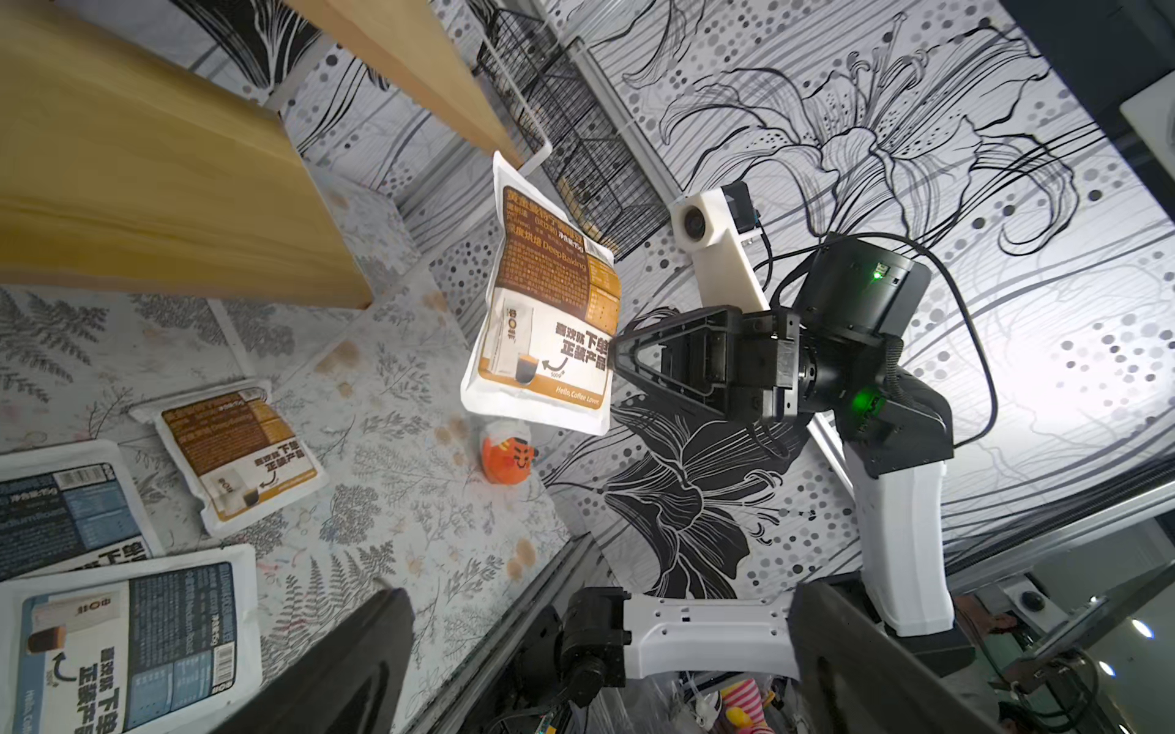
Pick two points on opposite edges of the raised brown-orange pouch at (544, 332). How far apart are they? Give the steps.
Physical size ≈ 10.9 cm
Opposite edges: (532, 422), (562, 212)
Size in pixels = √((562 - 532)² + (422 - 212)²) = 212 px
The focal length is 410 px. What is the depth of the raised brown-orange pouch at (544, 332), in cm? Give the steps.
Distance from the camera = focal length · physical size / size in pixels = 410 · 10.9 / 212 = 21.1 cm
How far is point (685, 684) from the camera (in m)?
0.774
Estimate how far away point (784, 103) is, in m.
0.673
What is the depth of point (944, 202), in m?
0.602
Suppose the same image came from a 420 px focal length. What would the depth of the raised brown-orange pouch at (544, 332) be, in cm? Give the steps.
Distance from the camera = focal length · physical size / size in pixels = 420 · 10.9 / 212 = 21.6 cm
